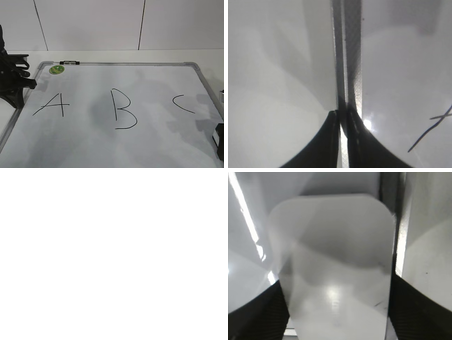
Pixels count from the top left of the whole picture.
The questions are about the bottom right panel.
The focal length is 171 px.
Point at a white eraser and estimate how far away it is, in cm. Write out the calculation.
Pixel: (336, 242)
Edge pixels: (277, 266), (391, 266)
Size in pixels = 391 − 277 = 114 px
True size ≈ 6.2 cm
Depth = focal length × true size / size in pixels = 171 × 6.2 / 114 = 9.3 cm
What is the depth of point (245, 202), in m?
0.117
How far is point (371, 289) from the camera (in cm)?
9.8
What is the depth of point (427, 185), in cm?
10.2
